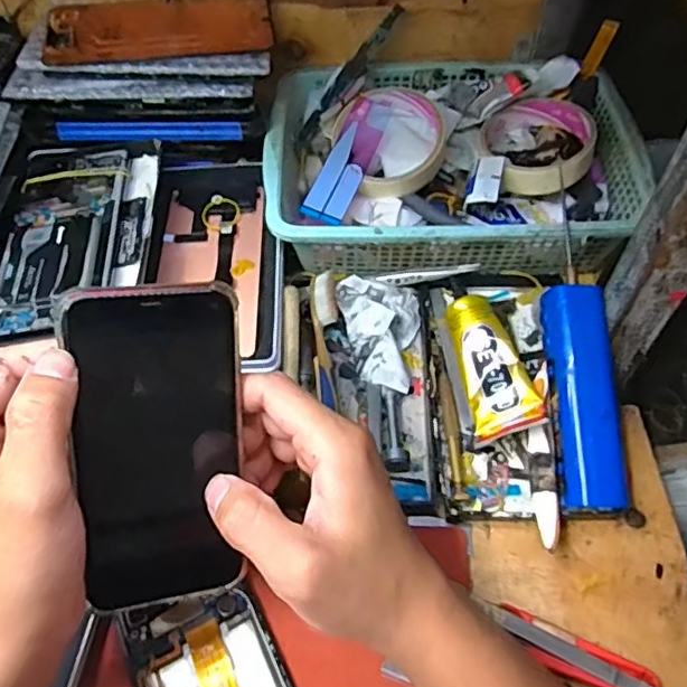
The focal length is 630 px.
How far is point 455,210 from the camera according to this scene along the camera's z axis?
1.564 feet

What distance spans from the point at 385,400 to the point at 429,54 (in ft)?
0.96

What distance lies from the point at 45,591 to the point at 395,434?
0.23 m

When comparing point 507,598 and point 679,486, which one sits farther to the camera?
point 679,486

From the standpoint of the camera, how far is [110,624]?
1.147 ft

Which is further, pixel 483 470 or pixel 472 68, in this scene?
pixel 472 68

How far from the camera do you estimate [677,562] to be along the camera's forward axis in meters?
0.37

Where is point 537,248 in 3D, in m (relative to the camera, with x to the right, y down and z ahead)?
(0.137, -0.067, 0.444)

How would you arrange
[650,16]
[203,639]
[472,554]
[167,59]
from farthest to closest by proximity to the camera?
1. [650,16]
2. [167,59]
3. [472,554]
4. [203,639]

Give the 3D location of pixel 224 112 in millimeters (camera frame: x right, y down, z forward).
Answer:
(-89, -172, 460)

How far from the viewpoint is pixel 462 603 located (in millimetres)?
284

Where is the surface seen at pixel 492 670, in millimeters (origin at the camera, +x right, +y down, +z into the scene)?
(62, 137, 269)

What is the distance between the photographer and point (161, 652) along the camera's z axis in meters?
0.33

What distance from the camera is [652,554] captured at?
0.37m

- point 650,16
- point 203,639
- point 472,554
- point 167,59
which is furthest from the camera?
point 650,16

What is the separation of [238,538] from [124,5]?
1.344ft

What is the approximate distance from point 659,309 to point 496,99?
222 mm

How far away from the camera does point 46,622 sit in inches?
9.44

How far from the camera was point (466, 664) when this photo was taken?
10.60 inches

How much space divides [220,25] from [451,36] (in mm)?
183

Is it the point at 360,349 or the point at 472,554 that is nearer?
the point at 472,554

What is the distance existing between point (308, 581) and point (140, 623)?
151mm

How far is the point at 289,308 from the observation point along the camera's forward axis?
43.0 centimetres
